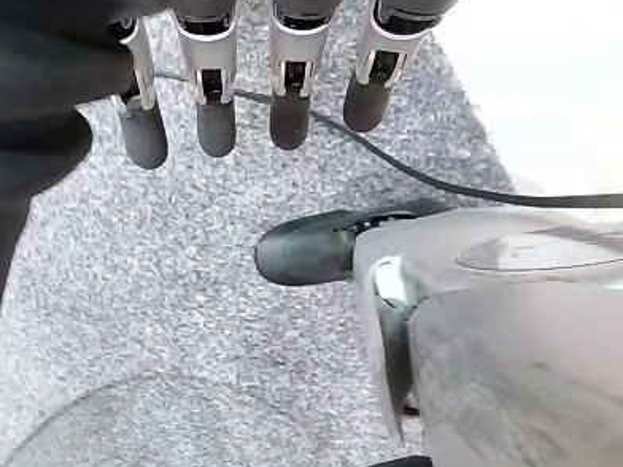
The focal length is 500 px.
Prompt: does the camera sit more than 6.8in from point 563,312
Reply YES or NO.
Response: NO

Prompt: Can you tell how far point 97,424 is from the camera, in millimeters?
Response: Approximately 555mm

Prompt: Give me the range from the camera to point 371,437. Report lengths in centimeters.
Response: Approximately 54cm

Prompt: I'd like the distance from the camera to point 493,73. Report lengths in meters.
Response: Approximately 0.51m

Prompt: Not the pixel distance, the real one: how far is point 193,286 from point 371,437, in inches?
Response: Approximately 10in

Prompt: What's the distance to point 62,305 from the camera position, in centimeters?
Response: Approximately 55cm

